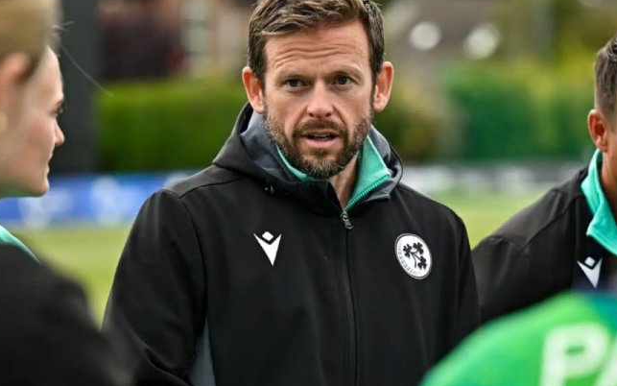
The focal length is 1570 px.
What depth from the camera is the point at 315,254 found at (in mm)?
4192

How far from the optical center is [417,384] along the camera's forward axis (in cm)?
413

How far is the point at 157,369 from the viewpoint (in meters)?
3.99

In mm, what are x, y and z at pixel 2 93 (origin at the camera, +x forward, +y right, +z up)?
(2082, -404, 131)

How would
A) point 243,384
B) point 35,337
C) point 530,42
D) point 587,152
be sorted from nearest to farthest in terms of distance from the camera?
point 35,337, point 243,384, point 587,152, point 530,42

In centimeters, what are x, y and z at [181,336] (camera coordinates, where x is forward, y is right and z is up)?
(406, -33, -37)

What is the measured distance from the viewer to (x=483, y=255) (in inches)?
185

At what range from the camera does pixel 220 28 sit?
7578cm

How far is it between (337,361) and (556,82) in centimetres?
4682

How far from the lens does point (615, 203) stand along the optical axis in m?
4.54

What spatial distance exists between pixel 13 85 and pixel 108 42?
49.9 metres

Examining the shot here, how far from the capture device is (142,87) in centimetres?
4339

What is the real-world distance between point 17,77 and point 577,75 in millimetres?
51423

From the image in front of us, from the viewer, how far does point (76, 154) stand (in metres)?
31.0

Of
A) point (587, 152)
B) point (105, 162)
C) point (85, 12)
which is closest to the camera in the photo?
point (85, 12)

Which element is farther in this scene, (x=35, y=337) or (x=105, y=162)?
(x=105, y=162)

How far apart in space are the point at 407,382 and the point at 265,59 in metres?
1.02

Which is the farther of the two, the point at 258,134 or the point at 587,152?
the point at 587,152

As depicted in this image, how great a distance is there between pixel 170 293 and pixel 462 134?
44124mm

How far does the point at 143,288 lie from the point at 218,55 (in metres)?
73.0

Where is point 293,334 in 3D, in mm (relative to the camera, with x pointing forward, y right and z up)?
(4044, -40, -366)

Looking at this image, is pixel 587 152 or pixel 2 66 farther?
pixel 587 152

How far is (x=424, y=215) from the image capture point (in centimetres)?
443
